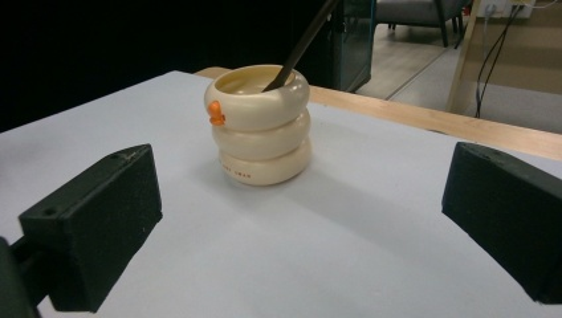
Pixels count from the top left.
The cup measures 93 mm across.
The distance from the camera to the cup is 250 mm.
